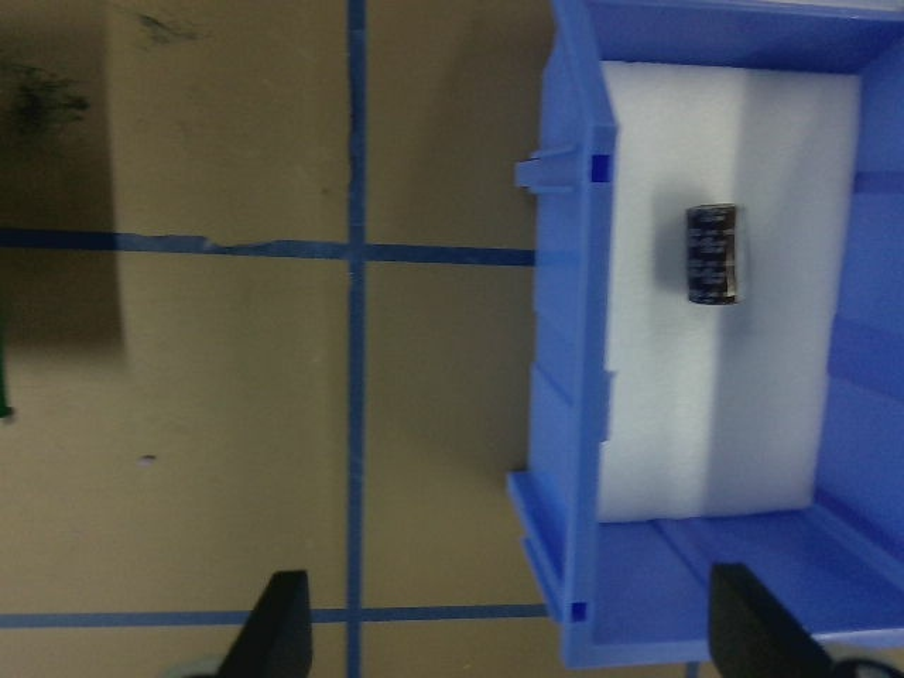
[request] From end to end, how long is the capacitor at (711, 222)?
[reply] About 55 mm.
[request] I'd like to know the width of the capacitor at (711, 222).
[reply] Around 28 mm across.
